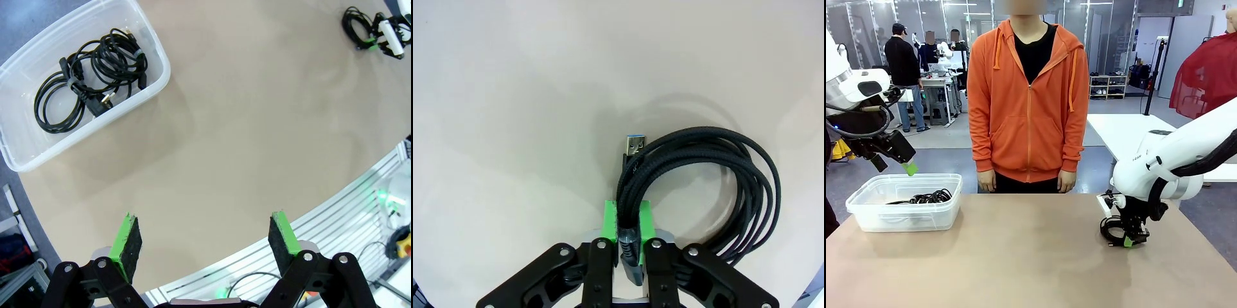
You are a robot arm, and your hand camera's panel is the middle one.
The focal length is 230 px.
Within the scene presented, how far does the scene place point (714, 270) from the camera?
8.5 cm

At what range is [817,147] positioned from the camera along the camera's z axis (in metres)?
0.160

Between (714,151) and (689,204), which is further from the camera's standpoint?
(689,204)

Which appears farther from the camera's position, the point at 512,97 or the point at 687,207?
the point at 687,207

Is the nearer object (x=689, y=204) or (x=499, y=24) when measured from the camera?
(x=499, y=24)

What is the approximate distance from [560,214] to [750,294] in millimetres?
140

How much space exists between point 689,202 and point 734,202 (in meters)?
0.041

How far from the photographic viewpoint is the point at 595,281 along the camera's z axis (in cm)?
8.1

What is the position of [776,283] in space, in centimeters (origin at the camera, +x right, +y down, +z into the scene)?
(20.4, 16.2, 22.0)

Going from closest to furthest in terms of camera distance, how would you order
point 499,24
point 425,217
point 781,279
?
point 499,24, point 425,217, point 781,279

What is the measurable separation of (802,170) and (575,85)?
0.677 feet

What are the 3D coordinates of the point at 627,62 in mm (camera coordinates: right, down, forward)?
(5, -61, 137)

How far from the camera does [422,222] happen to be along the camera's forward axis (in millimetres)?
174

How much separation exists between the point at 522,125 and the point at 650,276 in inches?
4.82

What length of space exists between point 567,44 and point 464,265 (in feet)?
0.776

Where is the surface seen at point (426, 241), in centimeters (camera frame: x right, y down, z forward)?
(-21.5, 9.3, 18.2)

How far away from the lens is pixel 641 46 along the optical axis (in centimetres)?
13.4

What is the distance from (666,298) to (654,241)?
36 mm

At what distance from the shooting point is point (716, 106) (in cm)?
14.8

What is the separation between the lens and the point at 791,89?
143 mm

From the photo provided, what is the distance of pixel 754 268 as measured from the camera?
0.204 meters

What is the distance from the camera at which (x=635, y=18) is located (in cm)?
12.8

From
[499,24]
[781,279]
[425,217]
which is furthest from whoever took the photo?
[781,279]
